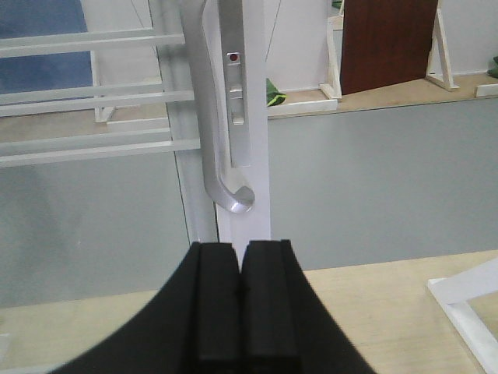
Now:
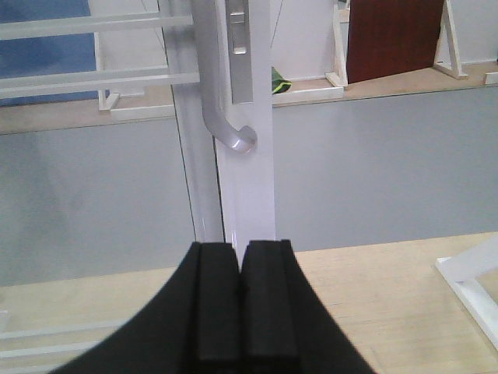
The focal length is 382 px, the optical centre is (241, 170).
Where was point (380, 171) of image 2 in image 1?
[373, 186]
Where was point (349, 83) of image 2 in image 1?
[343, 95]
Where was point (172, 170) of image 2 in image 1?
[173, 223]
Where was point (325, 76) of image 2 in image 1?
[319, 87]
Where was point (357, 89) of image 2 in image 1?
[351, 101]
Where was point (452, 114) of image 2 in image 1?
[444, 128]
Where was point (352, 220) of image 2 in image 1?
[346, 239]
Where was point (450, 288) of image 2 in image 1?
[441, 310]
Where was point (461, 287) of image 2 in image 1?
[453, 309]
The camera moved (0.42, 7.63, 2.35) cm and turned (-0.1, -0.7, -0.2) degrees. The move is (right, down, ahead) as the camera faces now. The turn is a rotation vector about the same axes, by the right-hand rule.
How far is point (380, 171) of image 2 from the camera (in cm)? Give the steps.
Match in image 1: (373, 186)
Lens distortion: small
Without the rotation = (373, 186) rotated by (0.1, 0.7, 0.2) degrees = (378, 186)
Disparity in y = 186 - 171 = 15 px
Pixels from centre = 186 - 170 = 16 px
Depth = (focal length * move down - pixels from centre * move ahead) / disparity = (382 * 7.63 - 16 * 2.35) / 15 = (2914.66 - 37.6) / 15 = 2877.06 / 15 = 191.8 cm
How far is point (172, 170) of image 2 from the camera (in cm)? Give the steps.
Match in image 1: (173, 223)
Lens distortion: small
Without the rotation = (173, 223) rotated by (0.1, 0.7, 0.2) degrees = (178, 222)
Disparity in y = 222 - 170 = 52 px
Pixels from centre = 222 - 170 = 52 px
Depth = (focal length * move down - pixels from centre * move ahead) / disparity = (382 * 7.63 - 52 * 2.35) / 52 = (2914.66 - 122.2) / 52 = 2792.46 / 52 = 53.7 cm
